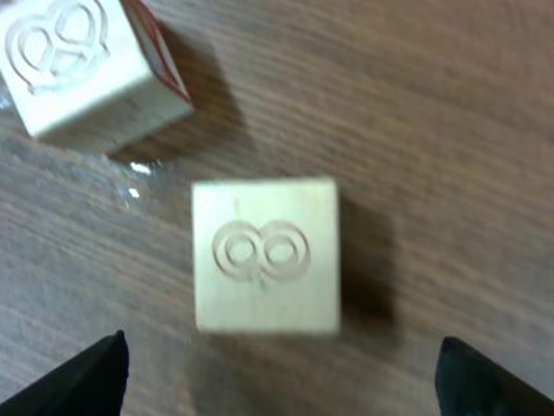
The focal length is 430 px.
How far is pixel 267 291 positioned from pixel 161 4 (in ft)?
0.283

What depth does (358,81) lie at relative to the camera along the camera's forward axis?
0.111 meters

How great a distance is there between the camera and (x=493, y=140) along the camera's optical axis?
10.7 cm

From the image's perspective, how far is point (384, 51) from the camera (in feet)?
0.363

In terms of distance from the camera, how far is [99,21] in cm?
8.7

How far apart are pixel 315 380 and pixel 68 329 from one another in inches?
2.80

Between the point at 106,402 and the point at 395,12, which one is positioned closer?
the point at 106,402

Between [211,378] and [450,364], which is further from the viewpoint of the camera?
[211,378]

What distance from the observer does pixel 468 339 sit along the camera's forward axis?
108 mm

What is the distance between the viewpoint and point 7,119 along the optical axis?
0.124 m

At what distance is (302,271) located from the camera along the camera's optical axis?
0.084 metres

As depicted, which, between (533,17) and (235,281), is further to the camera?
(533,17)

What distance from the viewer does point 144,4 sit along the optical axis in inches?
4.32

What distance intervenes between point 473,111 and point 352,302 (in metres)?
0.059

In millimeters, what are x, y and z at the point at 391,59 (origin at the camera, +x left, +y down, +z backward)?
(-30, -39, -110)

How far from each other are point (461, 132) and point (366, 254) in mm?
40

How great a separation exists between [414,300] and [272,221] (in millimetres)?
50

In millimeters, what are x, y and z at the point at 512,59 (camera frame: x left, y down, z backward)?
(-61, -38, -107)

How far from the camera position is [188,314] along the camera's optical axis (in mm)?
117

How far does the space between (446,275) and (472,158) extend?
0.101 feet

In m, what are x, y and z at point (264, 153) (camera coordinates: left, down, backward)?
(0.003, -0.015, -0.115)
